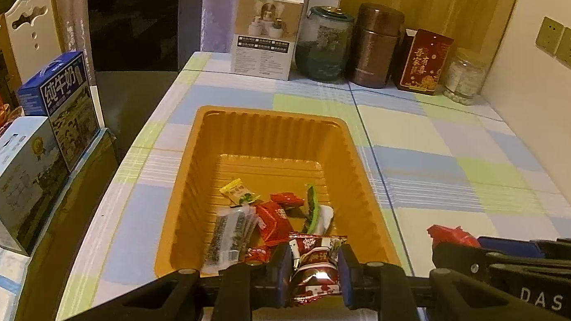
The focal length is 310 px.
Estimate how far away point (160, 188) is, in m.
0.364
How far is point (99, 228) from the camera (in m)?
0.295
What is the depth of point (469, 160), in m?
0.562
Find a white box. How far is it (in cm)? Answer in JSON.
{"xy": [267, 17], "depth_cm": 56.6}
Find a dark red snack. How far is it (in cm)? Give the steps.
Position in the image: (274, 226)
Opposite edges: (259, 227), (287, 217)
Span in the image = sqrt((287 - 259)^2 + (227 - 217)^2) = 30 px
True span ≈ 3.3 cm
Distance = focal length * true span / span in the image = 310 * 3.3 / 30 = 34.1 cm
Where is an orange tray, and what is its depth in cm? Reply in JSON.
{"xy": [277, 151], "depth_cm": 44.9}
